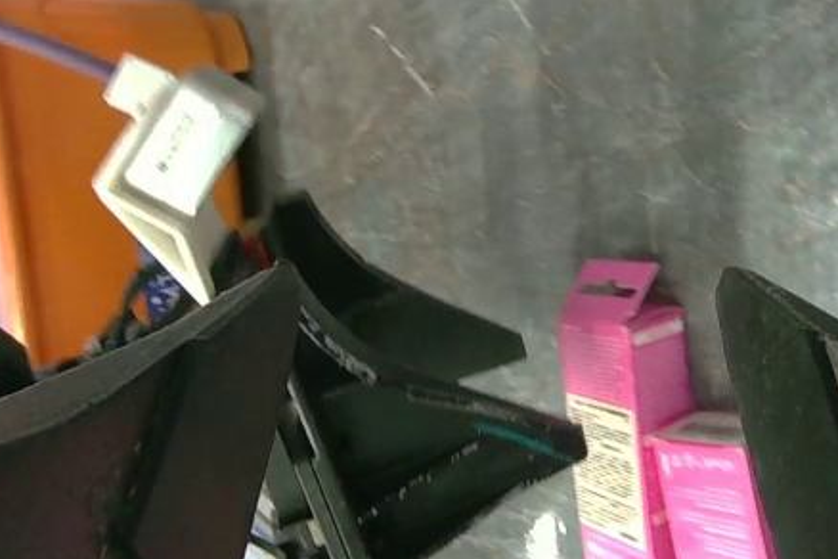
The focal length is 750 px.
Which way is the box at <620, 337> from the gripper, left or right? Right
How far ahead along the tool axis is the box at <620, 337> from the TCP? About 2.0 inches
